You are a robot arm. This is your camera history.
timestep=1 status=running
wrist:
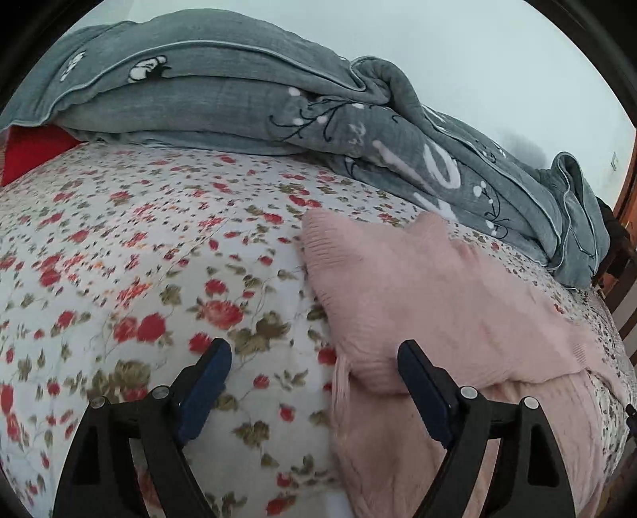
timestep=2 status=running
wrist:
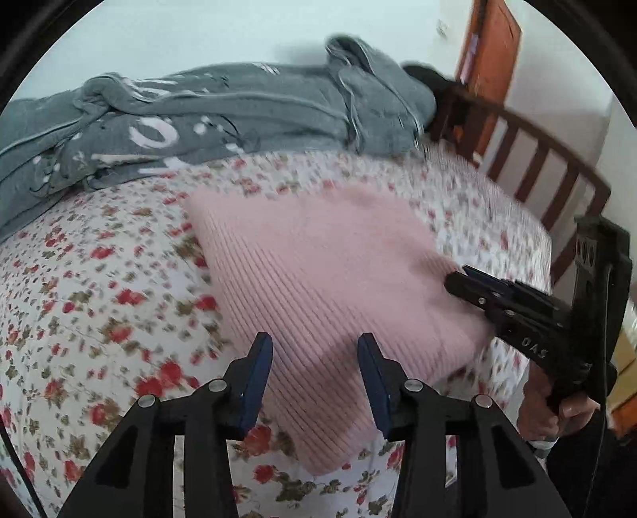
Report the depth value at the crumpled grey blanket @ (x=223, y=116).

37.3 cm.

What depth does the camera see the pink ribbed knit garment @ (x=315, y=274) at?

16.4 cm.

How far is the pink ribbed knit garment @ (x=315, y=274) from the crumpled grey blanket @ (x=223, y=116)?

40.9 cm.

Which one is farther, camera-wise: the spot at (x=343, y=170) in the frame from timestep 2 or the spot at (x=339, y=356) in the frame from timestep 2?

The spot at (x=343, y=170) in the frame from timestep 2.

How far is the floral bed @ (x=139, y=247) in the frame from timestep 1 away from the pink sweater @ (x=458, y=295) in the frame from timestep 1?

26.3 cm.

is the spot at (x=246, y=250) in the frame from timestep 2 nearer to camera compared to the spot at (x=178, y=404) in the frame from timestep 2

No.

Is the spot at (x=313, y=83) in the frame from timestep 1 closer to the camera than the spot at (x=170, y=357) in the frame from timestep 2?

No.

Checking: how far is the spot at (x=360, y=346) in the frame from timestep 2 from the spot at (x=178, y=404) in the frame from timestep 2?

8.5 cm.

